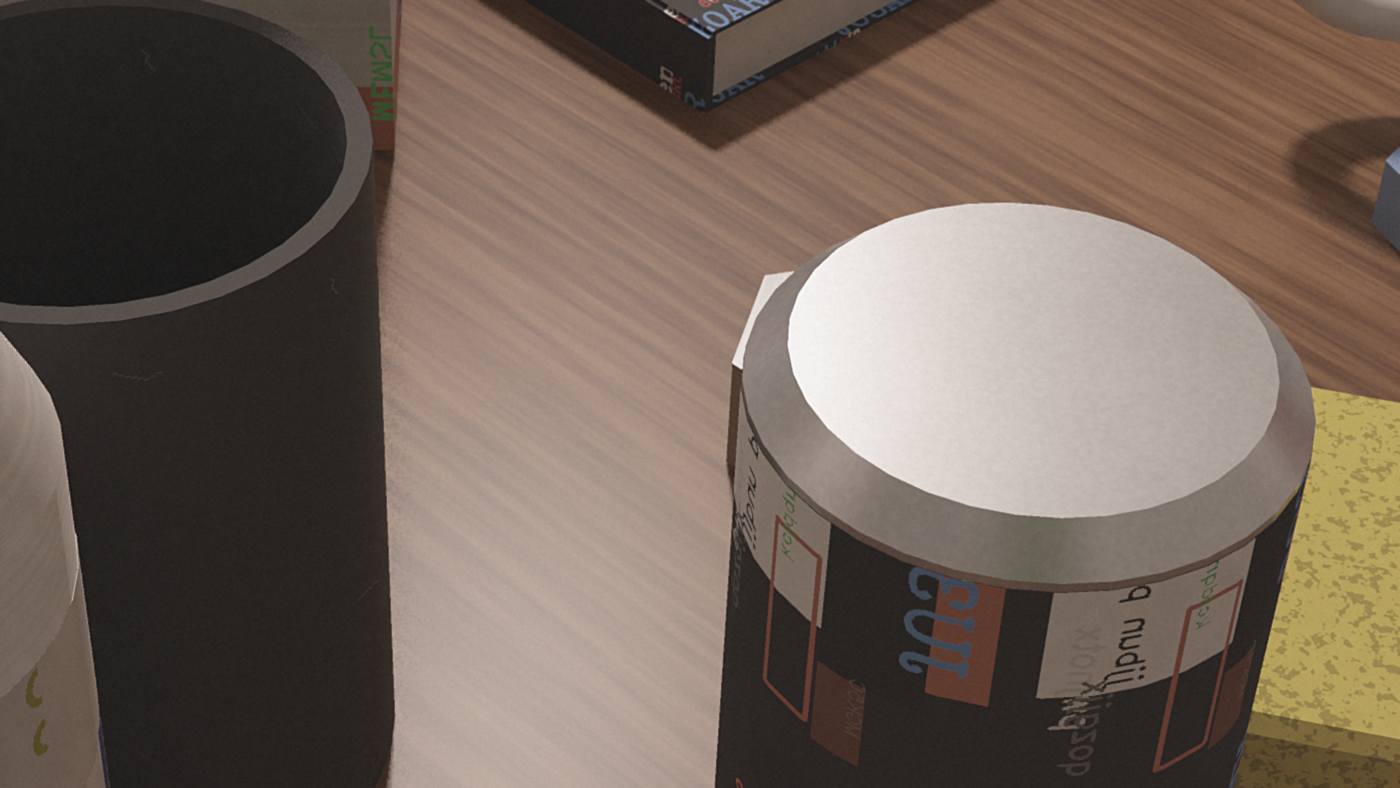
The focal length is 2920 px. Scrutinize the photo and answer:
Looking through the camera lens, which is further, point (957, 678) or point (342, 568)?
point (342, 568)

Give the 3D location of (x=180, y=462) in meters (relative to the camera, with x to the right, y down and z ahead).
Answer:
(-0.060, 0.008, 0.336)

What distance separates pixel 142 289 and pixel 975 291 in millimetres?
159

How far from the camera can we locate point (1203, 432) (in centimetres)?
26.0

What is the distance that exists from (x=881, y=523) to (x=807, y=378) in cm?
1.7

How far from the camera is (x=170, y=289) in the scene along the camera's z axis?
1.302 feet

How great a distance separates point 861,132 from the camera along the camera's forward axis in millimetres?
524

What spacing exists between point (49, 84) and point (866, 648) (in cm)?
16.0

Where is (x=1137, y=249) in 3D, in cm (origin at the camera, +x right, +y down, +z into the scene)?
(4.2, -1.4, 28.0)

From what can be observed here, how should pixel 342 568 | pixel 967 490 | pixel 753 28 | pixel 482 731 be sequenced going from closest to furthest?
pixel 967 490 → pixel 342 568 → pixel 482 731 → pixel 753 28

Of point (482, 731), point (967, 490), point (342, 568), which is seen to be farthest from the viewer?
point (482, 731)

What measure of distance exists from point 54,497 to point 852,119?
0.869 ft

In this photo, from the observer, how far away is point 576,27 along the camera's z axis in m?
0.544

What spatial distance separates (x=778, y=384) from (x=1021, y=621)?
0.031 m

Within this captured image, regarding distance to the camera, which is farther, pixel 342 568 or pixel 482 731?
pixel 482 731

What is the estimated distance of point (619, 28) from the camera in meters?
0.534

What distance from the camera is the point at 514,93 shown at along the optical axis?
52.9cm

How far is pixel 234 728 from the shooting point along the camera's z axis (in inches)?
14.47

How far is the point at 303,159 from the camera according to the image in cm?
37.1

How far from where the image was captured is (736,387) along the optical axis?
0.444m

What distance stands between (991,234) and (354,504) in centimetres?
11.4

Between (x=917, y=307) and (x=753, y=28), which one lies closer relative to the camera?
(x=917, y=307)

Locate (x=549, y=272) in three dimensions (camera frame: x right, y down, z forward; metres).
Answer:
(-0.025, -0.020, 0.490)
